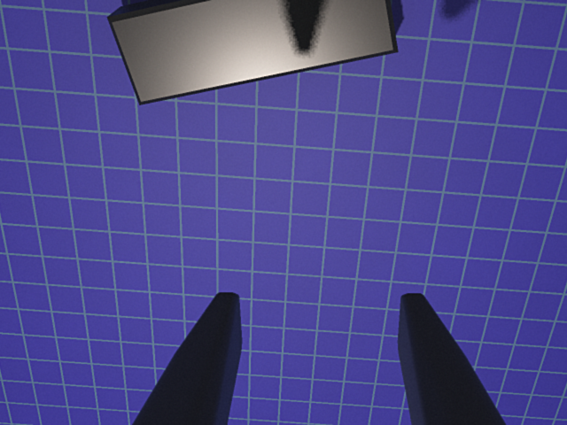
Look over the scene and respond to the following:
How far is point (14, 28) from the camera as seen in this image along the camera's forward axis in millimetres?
199

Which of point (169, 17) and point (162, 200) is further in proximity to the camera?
point (162, 200)

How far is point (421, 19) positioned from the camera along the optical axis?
188 millimetres

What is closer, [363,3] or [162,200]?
[363,3]

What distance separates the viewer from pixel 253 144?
212 mm

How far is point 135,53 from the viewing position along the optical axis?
18.4 centimetres

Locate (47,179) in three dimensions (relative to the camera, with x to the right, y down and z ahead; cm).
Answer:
(-7.9, -1.1, 22.4)

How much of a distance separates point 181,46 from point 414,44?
2.67 inches

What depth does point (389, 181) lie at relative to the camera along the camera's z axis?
0.215 meters

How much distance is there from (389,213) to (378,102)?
0.132ft

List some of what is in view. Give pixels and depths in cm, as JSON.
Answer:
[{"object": "block", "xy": [243, 41], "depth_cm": 18.0}]

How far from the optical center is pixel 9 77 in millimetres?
207

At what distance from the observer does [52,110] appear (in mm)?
211

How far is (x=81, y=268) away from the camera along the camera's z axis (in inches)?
9.51

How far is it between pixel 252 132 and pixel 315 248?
48 mm

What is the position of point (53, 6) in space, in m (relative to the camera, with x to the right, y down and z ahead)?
(-0.067, -0.060, 0.195)

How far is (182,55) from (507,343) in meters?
0.160
